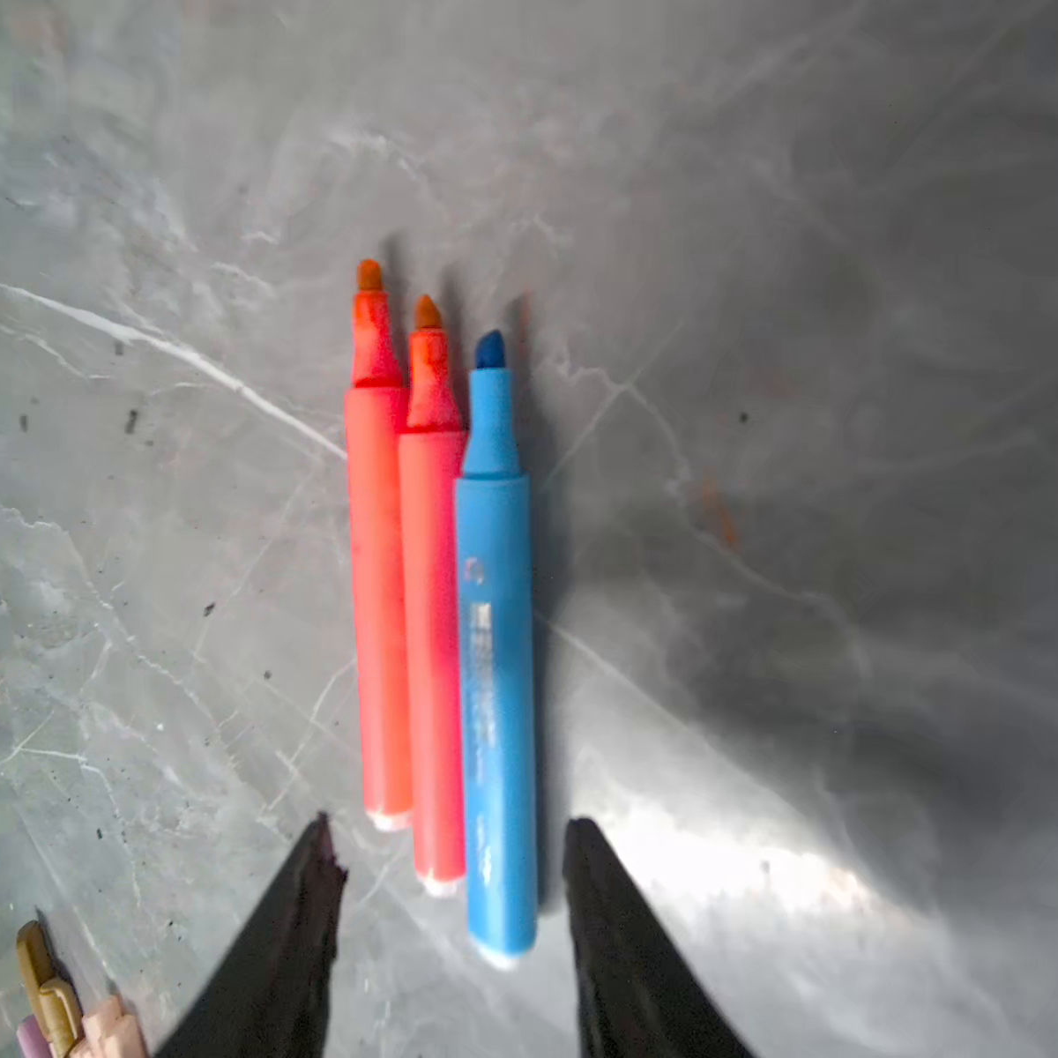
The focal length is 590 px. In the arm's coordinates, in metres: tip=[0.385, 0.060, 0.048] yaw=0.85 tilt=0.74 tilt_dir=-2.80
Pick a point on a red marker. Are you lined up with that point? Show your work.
Red marker: at (433, 443)
Going straight down, the gripper lands at: (533, 764)
Offset right in the picture ≈ -0.022 m
Offset up in the picture ≈ 0.060 m
Picture right, in the arm's axes = (cos(yaw), sin(yaw)) = (cos(0.85), sin(0.85)) = (0.660, 0.751)
Picture up, in the arm's axes = (-sin(yaw), cos(yaw)) = (-0.751, 0.660)
Move = offset right × picture right + offset up × picture up = -0.022 × (0.660, 0.751) + 0.060 × (-0.751, 0.660) = (-0.060, 0.023) m
Target = tip + move = (0.385, 0.060) + (-0.060, 0.023) = (0.325, 0.083) m
Distance to move = √((-0.060)² + 0.023²) = 0.064 m
Lined up (within 0.02 m)? 0.064 ≥ 0.02, so no
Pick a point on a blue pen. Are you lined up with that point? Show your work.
Blue pen: at (491, 494)
Going straight down, the gripper lands at: (533, 764)
Offset right in the picture ≈ -0.007 m
Offset up in the picture ≈ 0.051 m
Picture right, in the arm's axes = (cos(yaw), sin(yaw)) = (cos(0.85), sin(0.85)) = (0.660, 0.751)
Picture up, in the arm's axes = (-sin(yaw), cos(yaw)) = (-0.751, 0.660)
Move = offset right × picture right + offset up × picture up = -0.007 × (0.660, 0.751) + 0.051 × (-0.751, 0.660) = (-0.043, 0.028) m
Target = tip + move = (0.385, 0.060) + (-0.043, 0.028) = (0.342, 0.088) m
Distance to move = √((-0.043)² + 0.028²) = 0.051 m
Lined up (within 0.02 m)? 0.051 ≥ 0.02, so no
